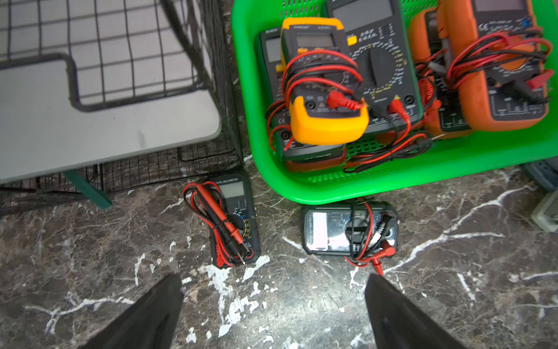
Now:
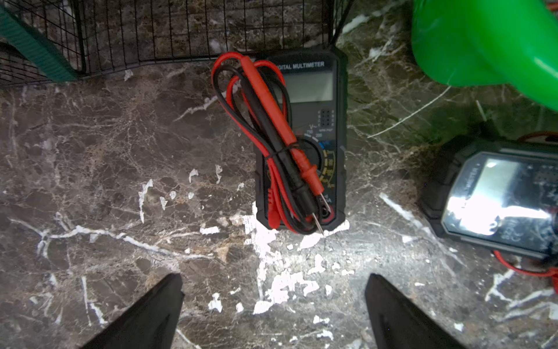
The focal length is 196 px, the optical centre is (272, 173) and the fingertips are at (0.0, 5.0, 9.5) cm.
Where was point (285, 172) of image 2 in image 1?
[222, 235]
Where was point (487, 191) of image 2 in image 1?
[318, 227]
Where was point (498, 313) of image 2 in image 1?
[359, 295]
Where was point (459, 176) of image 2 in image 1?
[305, 222]
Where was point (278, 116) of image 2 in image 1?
[216, 207]
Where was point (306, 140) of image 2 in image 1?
[233, 215]
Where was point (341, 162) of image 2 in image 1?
[253, 224]
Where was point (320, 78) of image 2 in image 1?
[237, 185]
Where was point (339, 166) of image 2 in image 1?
[252, 226]
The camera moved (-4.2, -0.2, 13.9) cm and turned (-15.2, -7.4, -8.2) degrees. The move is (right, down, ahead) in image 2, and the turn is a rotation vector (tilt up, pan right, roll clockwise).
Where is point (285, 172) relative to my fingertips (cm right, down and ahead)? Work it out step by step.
Same point in image 1: (222, 235)
Lens distortion: small
Corrected for the turn = (222, 235) rotated by (15.2, 7.4, 8.2) degrees = (246, 175)
Shift in x = 246 - 285 = -39 px
Pixels from centre = 246 - 272 = -26 px
Depth = (focal length · move right - pixels from centre · move ahead) / shift = (196 · (-4.2) - (-26) · 13.9) / (-39) = (-823.2 - (-361.4)) / (-39) = -461.8 / (-39) = 11.8 cm
Right of the camera = (x - centre x) · depth / focal length = (285 - 272) · 11.8 / 196 = 0.8 cm
Down from the camera = (y - centre y) · depth / focal length = (172 - 173) · 11.8 / 196 = -0.1 cm
Offset = (right, down, depth) - fingertips = (0.8, -0.1, 11.8) - (0.0, 5.0, 9.5) = (0.8, -5.1, 2.3) cm
Would the fingertips close on that exact spot? no
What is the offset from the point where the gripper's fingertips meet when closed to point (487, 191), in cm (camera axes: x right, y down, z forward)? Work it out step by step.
Same point in image 1: (318, 227)
Lens distortion: small
Corrected for the turn = (318, 227) rotated by (15.2, 7.4, 8.2) degrees = (339, 182)
Shift in x = 339 - 487 = -148 px
Pixels from centre = 339 - 272 = 67 px
Depth = (focal length · move right - pixels from centre · move ahead) / shift = (196 · (-4.2) - 67 · 13.9) / (-148) = (-823.2 - 931.3) / (-148) = -1754.5 / (-148) = 11.9 cm
Right of the camera ≈ 13.2 cm
Down from the camera ≈ 1.0 cm
Offset = (right, down, depth) - fingertips = (13.2, 1.0, 11.9) - (0.0, 5.0, 9.5) = (13.2, -4.0, 2.4) cm
Would the fingertips close on that exact spot? no
